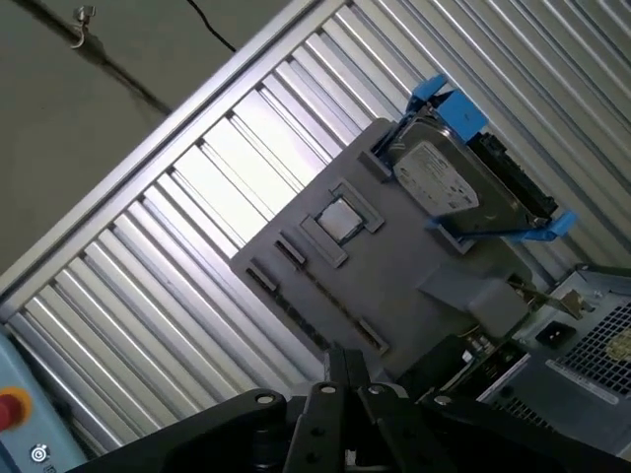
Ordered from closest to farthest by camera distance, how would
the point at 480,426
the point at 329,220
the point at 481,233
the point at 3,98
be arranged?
the point at 480,426 → the point at 481,233 → the point at 329,220 → the point at 3,98

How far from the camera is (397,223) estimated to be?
0.368 m

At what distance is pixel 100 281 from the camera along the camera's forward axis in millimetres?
375

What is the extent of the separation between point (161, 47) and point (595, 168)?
1051mm

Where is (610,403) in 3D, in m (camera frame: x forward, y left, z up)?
(0.234, -0.179, -0.099)

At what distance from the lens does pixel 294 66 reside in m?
0.375

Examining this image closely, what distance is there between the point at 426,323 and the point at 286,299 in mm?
135

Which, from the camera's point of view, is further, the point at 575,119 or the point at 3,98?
the point at 3,98

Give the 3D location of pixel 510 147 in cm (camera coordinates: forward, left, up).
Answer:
(37.6, -18.8, 9.1)

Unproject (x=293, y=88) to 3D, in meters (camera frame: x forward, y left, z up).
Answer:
(0.373, 0.022, 0.147)

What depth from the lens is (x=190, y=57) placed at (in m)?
1.035

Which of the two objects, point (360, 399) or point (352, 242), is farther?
point (352, 242)

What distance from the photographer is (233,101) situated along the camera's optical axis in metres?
0.371

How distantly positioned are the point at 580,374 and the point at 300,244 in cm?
23.8

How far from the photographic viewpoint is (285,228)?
0.366 m

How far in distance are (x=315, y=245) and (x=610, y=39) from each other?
348 mm

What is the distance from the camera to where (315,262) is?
1.203ft

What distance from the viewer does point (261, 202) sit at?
1.234ft

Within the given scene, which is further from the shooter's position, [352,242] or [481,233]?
[352,242]

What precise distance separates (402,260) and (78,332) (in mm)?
321

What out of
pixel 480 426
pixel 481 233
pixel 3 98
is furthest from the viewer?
pixel 3 98

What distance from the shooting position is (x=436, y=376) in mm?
303

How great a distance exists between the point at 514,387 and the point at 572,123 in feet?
0.849
